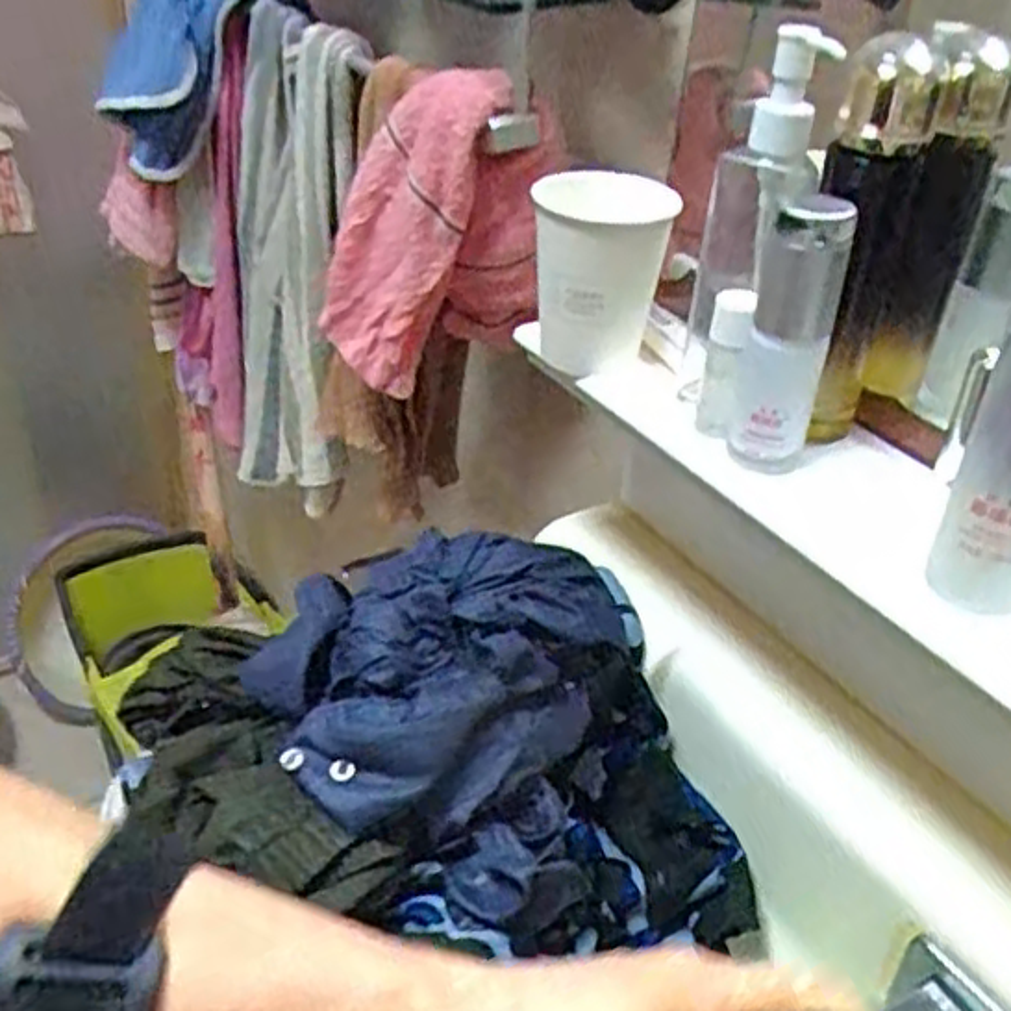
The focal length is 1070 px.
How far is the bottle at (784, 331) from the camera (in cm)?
48.5
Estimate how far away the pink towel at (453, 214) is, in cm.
66.6
